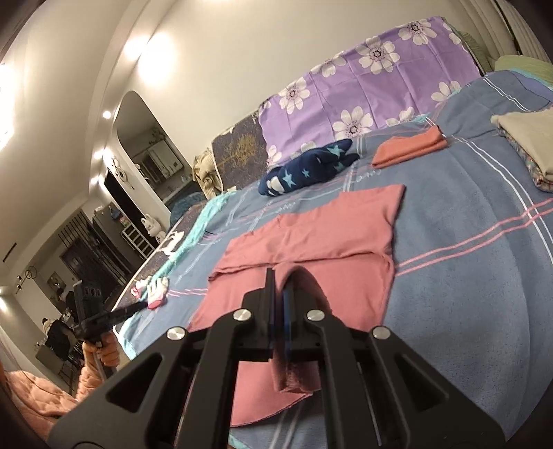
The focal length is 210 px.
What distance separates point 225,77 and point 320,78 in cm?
79.0

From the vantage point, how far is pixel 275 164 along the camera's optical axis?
1321 mm

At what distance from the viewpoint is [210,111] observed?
63.37 inches

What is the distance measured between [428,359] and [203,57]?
79.98 inches

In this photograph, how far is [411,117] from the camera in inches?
30.47

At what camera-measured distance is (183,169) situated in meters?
4.012

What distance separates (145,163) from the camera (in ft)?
11.271

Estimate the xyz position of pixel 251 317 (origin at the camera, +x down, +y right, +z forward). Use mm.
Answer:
(39, -10, 77)

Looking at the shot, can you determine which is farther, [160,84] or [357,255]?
[160,84]

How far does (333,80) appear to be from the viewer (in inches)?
39.43

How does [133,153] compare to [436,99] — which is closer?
[436,99]

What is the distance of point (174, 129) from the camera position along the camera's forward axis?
190.1 centimetres

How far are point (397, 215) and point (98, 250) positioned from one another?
19.566ft

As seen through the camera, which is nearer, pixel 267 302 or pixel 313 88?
pixel 267 302

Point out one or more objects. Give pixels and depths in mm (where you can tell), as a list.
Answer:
- pink garment (311, 248): 377 mm
- bed (484, 276)
- purple flowered cloth (363, 79): 904 mm

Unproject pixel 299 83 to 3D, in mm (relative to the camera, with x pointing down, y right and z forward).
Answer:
(-856, 144, 1139)

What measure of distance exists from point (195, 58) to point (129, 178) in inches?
100.20

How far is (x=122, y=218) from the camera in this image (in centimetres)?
388.3
